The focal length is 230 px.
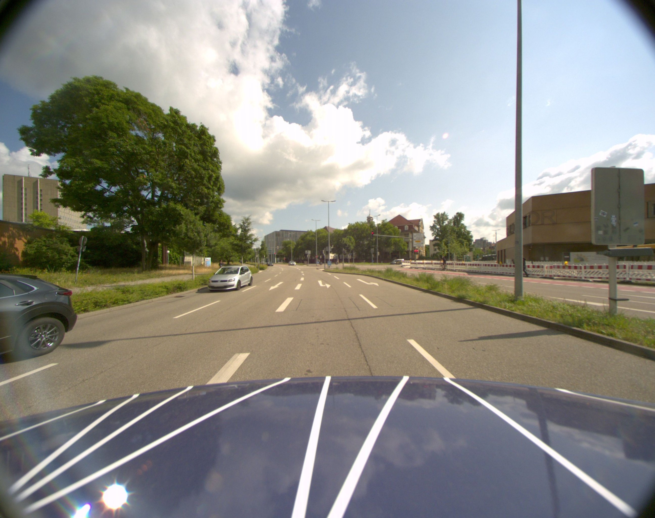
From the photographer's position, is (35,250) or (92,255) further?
(92,255)

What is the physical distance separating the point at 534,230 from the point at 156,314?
30640 millimetres

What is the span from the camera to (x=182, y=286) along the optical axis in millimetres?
12832

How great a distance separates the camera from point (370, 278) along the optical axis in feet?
64.7

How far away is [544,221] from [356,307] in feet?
82.8

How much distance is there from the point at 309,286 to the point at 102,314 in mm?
9958

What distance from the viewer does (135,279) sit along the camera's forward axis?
18.7 metres

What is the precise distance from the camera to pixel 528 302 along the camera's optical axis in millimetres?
7874

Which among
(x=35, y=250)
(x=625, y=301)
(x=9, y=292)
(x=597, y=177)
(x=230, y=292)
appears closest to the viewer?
(x=9, y=292)

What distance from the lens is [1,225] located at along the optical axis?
19.4 m

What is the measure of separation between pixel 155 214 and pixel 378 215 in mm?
46148

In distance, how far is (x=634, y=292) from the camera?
34.1 feet

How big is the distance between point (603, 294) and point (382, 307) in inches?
420

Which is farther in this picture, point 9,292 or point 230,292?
point 230,292

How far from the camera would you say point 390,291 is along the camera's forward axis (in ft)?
38.4

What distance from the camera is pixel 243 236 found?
86.9ft

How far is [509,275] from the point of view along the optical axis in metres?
22.0

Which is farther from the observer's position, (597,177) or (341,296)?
(341,296)

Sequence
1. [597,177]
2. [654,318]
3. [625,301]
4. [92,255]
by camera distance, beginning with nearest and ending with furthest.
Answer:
[597,177], [654,318], [625,301], [92,255]

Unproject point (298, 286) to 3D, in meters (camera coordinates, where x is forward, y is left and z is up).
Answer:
(15.24, 1.99, -1.65)

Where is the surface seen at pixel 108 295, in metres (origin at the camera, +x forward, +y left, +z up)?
(8.80, 8.43, -1.31)

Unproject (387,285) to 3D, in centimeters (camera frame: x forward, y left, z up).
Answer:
(1417, -363, -149)

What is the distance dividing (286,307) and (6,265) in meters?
25.5
